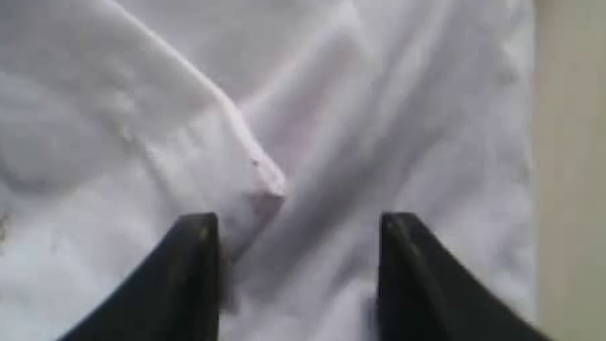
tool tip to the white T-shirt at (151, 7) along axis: 1 inch
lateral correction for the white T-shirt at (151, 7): left
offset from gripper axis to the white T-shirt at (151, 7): left by 0.030 m, up by 0.040 m
